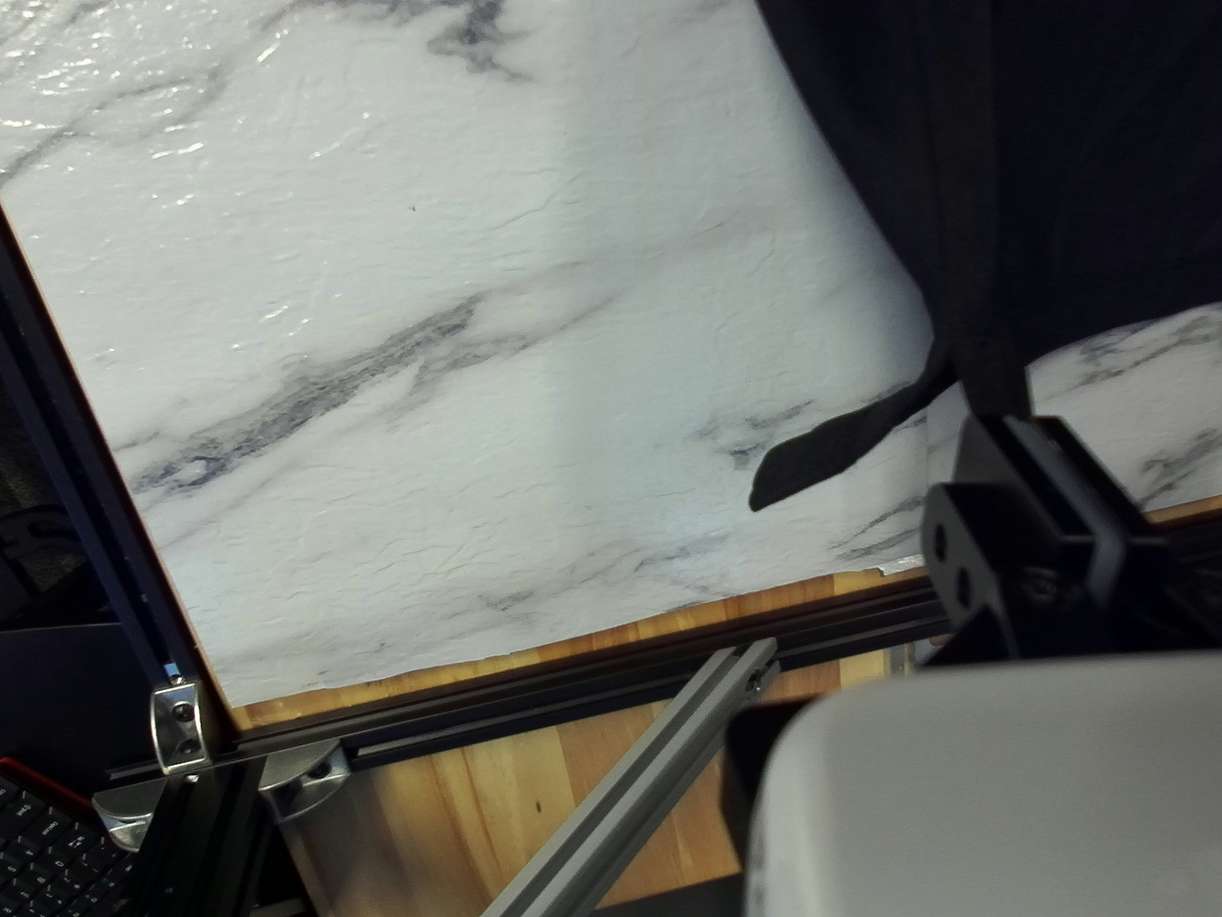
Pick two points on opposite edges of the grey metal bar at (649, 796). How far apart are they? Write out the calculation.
Actual size ~ 2.6 cm
Endpoints: (615, 766), (668, 813)
Size in pixels = sqrt((668 - 615)**2 + (813 - 766)**2) = 71 px
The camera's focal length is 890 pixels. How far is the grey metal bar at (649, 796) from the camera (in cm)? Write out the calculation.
Depth = focal length * actual size / size in pixels = 890 * 2.6 / 71 = 32.6 cm
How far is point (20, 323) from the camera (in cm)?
30.3
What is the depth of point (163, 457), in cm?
32.4
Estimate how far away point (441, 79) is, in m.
0.29
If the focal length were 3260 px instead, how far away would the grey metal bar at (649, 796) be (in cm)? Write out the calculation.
Depth = focal length * actual size / size in pixels = 3260 * 2.6 / 71 = 119.4 cm
